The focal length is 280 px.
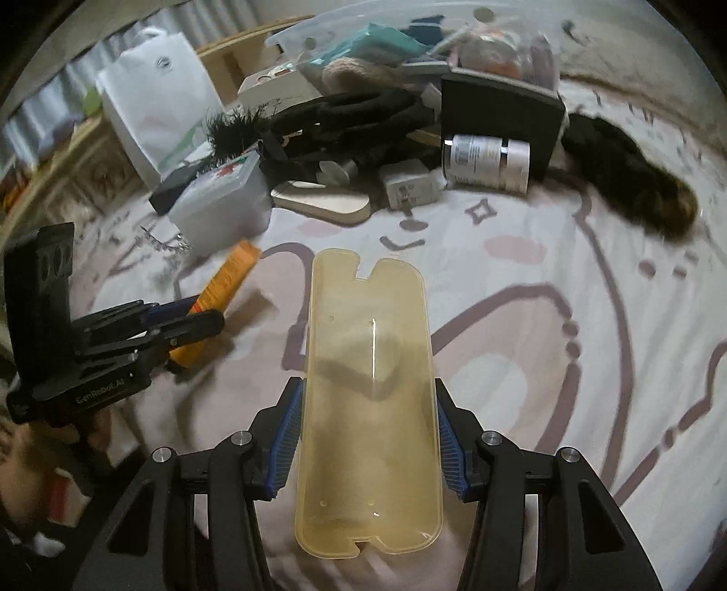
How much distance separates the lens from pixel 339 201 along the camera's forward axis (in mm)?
244

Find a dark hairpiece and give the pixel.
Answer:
[637,177]

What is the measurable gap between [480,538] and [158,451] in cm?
9.3

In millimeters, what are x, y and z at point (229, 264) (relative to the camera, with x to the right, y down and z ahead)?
(-92, -33, 171)

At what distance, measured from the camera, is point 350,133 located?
0.674 feet

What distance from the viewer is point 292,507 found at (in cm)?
11.6

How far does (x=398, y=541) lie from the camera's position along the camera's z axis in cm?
8.7

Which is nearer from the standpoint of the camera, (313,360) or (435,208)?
(313,360)

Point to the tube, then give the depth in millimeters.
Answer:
(231, 273), 170 millimeters

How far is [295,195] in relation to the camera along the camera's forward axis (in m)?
0.271

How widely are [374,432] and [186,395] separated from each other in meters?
0.145

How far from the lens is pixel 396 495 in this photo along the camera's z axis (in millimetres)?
102

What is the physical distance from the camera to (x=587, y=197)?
7.46 inches

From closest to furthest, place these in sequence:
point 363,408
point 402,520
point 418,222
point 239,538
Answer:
1. point 239,538
2. point 402,520
3. point 363,408
4. point 418,222

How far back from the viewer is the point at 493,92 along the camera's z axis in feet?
0.547

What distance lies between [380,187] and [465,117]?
0.356 ft

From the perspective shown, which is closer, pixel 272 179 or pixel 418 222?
pixel 418 222

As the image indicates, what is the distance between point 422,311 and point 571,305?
9.9 cm

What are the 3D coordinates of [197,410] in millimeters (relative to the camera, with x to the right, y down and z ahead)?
(-117, 68, 161)

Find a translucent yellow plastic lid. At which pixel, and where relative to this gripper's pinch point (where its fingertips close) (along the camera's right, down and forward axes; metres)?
(368, 309), offset (0.000, -0.038, 0.021)
